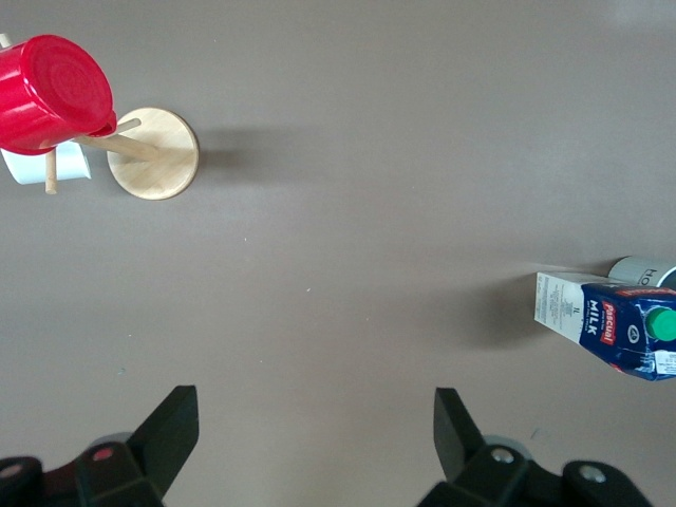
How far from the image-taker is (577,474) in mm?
96

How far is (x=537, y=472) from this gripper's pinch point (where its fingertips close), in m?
0.085

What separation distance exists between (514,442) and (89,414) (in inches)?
25.48

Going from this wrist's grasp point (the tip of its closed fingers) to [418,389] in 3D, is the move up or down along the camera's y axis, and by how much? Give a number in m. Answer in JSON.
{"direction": "down", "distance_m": 0.132}

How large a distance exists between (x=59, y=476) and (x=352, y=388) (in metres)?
0.528

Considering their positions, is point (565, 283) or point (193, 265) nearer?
point (565, 283)

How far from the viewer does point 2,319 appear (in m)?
0.604

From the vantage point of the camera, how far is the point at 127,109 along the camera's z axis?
0.565 m

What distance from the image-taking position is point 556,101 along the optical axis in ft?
1.816

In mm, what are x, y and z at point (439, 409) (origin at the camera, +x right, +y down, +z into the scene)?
(35, 53, 143)

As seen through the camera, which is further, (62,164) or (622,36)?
(622,36)

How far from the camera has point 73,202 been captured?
582 mm

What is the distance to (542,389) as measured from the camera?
0.601m

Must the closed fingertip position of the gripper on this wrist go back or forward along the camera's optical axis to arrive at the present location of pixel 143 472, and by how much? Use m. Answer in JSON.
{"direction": "back", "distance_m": 0.052}

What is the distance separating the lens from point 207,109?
1.848ft

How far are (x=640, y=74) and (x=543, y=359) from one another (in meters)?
0.414

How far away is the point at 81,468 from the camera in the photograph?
0.100 m

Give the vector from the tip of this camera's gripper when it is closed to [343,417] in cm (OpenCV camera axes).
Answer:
(1.4, 17.7, 44.8)

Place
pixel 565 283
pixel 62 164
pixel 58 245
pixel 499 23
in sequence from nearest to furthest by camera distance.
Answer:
pixel 62 164, pixel 565 283, pixel 499 23, pixel 58 245

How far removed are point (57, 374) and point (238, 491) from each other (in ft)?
1.074

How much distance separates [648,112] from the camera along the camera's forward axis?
0.553 metres

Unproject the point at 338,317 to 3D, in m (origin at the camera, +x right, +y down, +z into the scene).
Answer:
(-0.004, 0.086, 0.594)

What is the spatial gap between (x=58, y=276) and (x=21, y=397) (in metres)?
0.201

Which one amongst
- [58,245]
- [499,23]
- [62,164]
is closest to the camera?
[62,164]

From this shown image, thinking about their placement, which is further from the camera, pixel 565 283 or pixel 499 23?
pixel 499 23

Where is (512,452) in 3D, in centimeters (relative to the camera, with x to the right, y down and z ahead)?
(4.5, 5.1, 10.6)

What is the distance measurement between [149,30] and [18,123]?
1.151 feet
